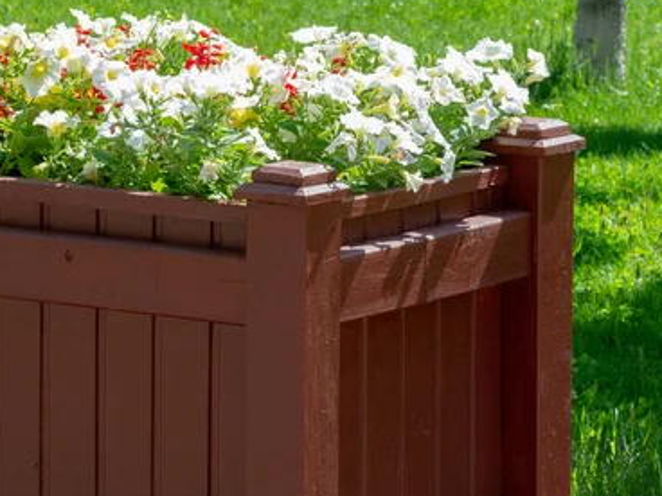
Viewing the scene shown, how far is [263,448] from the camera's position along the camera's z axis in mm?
5612

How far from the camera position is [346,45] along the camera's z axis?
282 inches

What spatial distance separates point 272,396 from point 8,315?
24.9 inches

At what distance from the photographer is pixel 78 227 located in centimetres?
593

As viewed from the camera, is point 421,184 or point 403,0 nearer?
point 421,184

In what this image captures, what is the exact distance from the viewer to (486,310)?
638 cm

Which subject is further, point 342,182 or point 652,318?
point 652,318

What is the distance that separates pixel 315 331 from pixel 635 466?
3.28 metres

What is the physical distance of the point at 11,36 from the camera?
22.0 feet

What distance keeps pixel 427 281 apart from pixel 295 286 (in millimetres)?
527

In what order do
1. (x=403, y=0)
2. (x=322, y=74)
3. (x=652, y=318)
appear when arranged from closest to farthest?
(x=322, y=74) → (x=652, y=318) → (x=403, y=0)

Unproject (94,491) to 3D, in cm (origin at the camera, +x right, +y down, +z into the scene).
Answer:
(-37, 38, 603)

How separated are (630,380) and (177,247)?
578cm

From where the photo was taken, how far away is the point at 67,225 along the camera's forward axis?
5953 millimetres

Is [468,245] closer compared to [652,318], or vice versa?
[468,245]

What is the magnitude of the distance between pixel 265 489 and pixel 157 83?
763 millimetres

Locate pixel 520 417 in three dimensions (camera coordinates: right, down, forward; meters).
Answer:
(0.32, 0.28, 6.47)

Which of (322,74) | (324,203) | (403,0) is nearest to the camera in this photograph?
(324,203)

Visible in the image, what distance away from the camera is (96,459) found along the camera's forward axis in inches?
236

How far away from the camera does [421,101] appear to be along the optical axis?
6226mm

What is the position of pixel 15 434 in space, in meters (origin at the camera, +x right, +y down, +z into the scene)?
(-0.50, 0.29, 6.11)

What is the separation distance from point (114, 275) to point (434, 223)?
24.1 inches

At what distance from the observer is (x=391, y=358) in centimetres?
597
